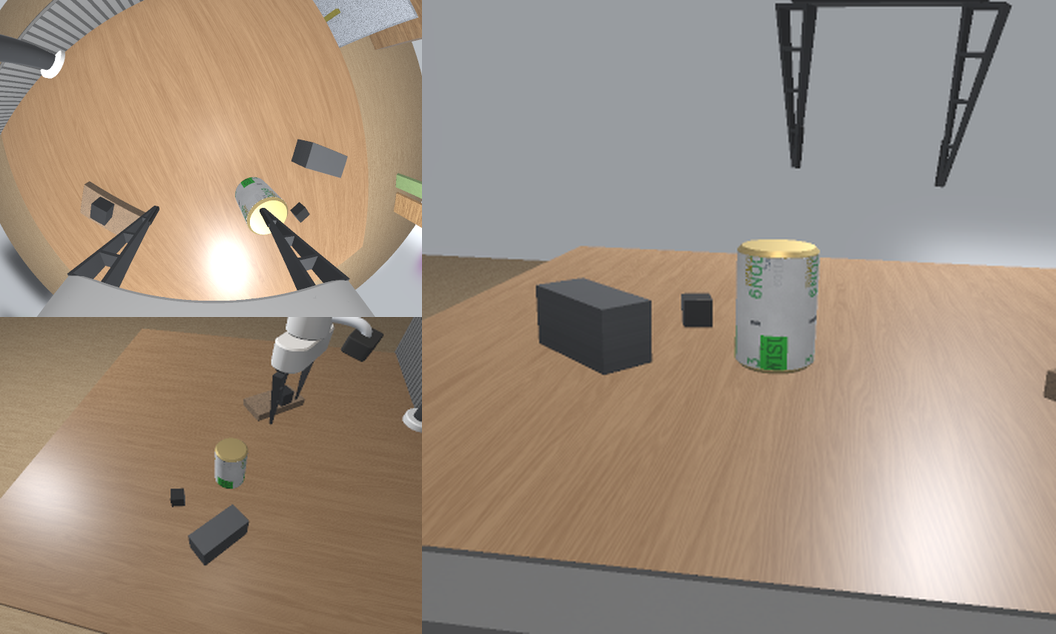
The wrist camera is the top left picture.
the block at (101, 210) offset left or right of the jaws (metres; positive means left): 0.218
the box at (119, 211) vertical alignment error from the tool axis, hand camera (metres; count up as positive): -0.098
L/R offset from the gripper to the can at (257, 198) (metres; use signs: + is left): -0.075
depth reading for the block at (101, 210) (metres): 0.281
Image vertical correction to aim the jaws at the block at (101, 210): down
